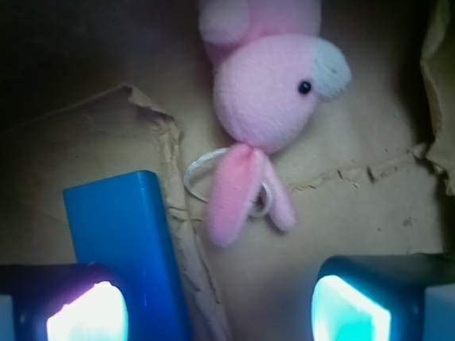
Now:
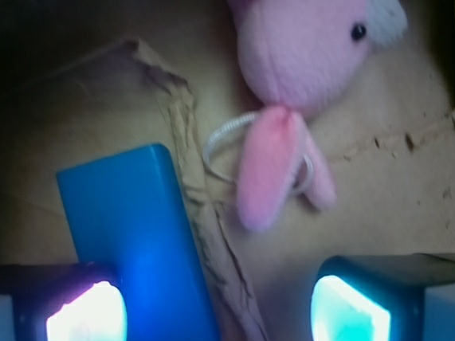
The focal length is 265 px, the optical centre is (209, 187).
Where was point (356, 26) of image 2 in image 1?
[302, 83]
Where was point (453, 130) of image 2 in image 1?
[414, 164]
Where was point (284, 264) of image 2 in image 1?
[253, 277]
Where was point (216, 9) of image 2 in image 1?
[202, 57]
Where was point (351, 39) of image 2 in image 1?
[298, 93]
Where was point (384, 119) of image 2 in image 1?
[347, 154]
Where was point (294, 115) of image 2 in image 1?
[256, 151]
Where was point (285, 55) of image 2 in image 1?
[244, 105]
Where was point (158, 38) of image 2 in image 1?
[153, 81]
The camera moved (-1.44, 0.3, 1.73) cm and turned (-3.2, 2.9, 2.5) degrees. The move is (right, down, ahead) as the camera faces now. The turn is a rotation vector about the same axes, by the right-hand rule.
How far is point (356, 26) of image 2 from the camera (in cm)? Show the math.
Same point in image 1: (302, 83)
Lens distortion: too large to triangulate
Depth by eye: about 6.5 cm
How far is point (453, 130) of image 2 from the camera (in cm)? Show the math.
Same point in image 1: (414, 164)
Lens distortion: too large to triangulate
Depth by eye: about 9.9 cm
